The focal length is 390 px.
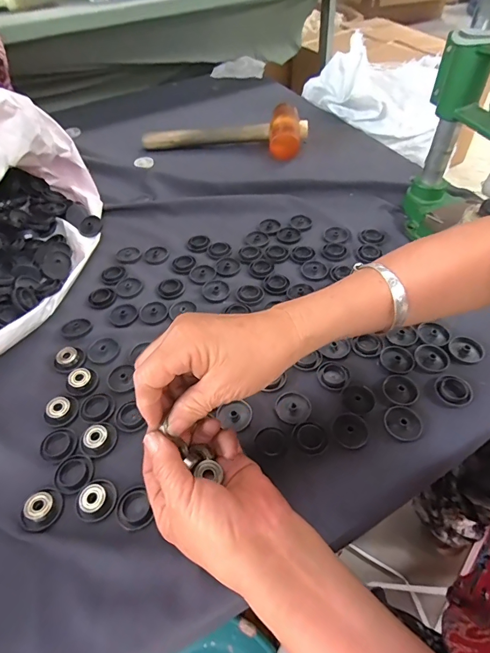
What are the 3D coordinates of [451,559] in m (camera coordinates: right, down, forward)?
(0.365, 0.414, 0.683)

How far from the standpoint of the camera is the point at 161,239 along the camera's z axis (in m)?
0.553

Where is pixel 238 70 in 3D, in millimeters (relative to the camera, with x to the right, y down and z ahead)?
(-15, -638, 957)

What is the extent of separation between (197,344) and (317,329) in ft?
0.271

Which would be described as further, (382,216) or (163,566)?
(382,216)

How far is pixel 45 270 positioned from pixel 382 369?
0.425 meters

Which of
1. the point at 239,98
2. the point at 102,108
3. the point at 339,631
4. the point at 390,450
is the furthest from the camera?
the point at 102,108

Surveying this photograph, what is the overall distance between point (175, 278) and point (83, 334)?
0.430 ft

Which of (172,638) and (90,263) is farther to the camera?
(90,263)

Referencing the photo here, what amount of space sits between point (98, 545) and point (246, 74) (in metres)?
1.046

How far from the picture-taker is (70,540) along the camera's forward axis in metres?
0.309

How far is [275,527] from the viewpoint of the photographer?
239 mm

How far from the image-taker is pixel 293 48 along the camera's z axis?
1040 mm

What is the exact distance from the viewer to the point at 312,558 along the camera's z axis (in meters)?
0.239

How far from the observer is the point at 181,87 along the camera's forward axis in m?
0.961

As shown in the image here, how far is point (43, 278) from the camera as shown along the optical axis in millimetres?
475

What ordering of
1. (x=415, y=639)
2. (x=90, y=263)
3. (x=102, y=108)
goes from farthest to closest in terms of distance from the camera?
(x=102, y=108)
(x=90, y=263)
(x=415, y=639)

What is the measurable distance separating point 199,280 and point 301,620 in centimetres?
36.9

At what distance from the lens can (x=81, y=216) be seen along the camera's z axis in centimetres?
56.0

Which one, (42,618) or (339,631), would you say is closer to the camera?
(339,631)

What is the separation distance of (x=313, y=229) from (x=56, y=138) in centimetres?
38.3

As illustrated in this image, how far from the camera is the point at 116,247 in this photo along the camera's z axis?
54.8cm

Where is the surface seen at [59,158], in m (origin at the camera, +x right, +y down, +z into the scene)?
(-0.277, -0.251, 0.576)
